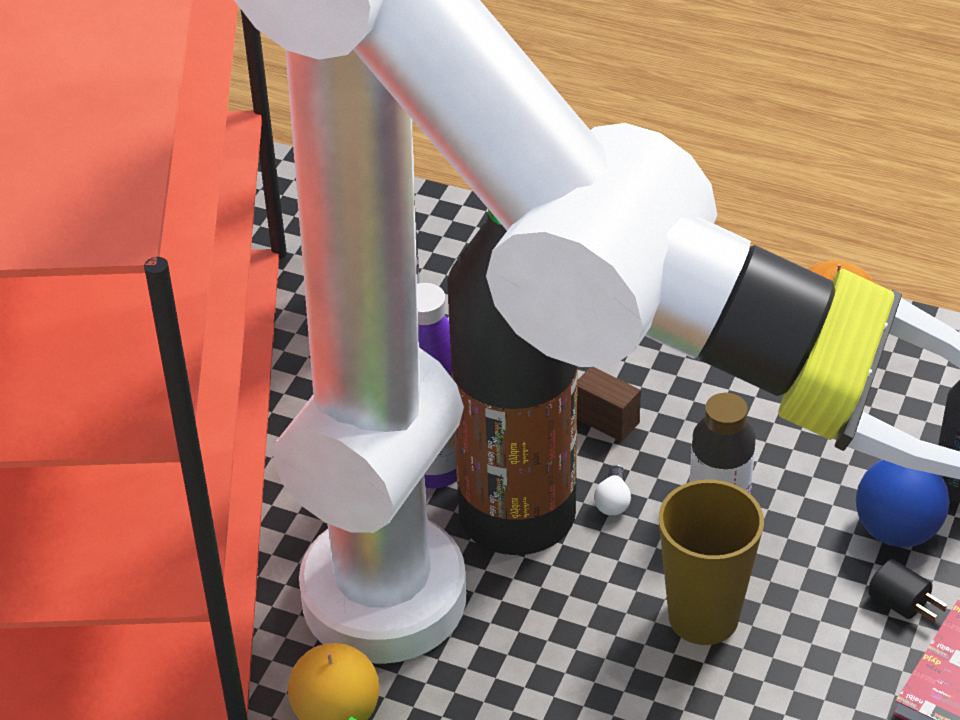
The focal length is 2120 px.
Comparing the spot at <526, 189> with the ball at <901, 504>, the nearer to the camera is the spot at <526, 189>.
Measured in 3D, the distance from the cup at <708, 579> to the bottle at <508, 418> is 0.17 m.
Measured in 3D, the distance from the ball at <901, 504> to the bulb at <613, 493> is 0.21 m.
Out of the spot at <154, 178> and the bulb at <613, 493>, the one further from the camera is the bulb at <613, 493>.
